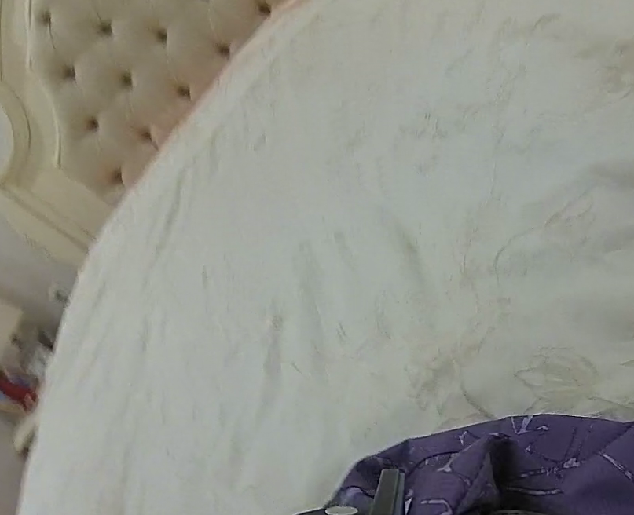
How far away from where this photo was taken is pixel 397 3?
0.87 metres

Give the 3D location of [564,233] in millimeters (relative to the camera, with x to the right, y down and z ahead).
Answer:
(147, -18, 331)

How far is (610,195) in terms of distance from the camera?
315 mm

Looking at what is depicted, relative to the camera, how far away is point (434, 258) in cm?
42.3

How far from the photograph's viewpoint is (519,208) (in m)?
0.38

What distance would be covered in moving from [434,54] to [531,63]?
20.6 centimetres

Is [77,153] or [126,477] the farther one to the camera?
[77,153]

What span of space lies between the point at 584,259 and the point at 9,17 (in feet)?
4.97

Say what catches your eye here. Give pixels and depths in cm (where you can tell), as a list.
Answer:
- low shelf (13, 363): 170.9 cm
- purple patterned garment (566, 465)

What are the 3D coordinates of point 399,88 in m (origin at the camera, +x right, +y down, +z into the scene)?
(0.091, -0.204, 0.679)

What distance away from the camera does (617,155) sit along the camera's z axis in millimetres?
325

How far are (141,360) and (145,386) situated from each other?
0.08m

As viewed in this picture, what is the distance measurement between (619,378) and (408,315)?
0.18 meters

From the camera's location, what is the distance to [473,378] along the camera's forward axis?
322 mm

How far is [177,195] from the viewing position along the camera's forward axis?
3.815 feet

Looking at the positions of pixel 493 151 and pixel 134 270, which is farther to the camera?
pixel 134 270

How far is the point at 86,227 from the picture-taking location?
1.62 meters

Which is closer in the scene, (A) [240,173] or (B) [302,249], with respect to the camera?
(B) [302,249]
